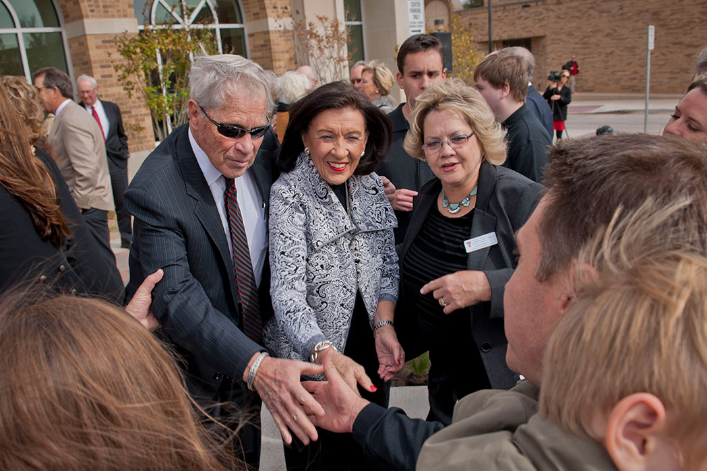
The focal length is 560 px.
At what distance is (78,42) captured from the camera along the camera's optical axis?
1007 centimetres

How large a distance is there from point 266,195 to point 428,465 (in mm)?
1918

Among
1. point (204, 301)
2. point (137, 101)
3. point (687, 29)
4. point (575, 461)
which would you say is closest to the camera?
point (575, 461)

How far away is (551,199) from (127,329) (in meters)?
0.90

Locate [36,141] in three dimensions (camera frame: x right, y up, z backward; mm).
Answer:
(-2423, 712, -4292)

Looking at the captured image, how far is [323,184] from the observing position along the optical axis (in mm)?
2544

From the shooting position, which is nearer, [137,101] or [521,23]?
[137,101]

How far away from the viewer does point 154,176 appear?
2249 mm

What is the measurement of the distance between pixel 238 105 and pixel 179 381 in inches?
57.8

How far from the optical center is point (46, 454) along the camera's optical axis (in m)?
0.91

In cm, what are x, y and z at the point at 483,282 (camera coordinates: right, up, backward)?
(51, -19, -219)

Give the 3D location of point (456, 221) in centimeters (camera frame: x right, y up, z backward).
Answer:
(47, 6, -255)

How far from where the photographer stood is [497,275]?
7.22 ft

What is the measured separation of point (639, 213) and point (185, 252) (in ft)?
5.60

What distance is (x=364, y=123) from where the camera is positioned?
2600mm

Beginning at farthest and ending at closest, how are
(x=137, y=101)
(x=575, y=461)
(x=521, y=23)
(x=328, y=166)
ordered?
(x=521, y=23) > (x=137, y=101) > (x=328, y=166) > (x=575, y=461)

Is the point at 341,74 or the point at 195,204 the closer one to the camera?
the point at 195,204

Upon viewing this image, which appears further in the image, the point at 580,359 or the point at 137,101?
the point at 137,101

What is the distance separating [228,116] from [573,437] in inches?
75.1

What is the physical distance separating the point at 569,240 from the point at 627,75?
106 feet

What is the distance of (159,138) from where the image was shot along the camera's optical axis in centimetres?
1172

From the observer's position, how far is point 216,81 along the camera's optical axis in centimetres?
234

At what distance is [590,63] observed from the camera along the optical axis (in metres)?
30.2
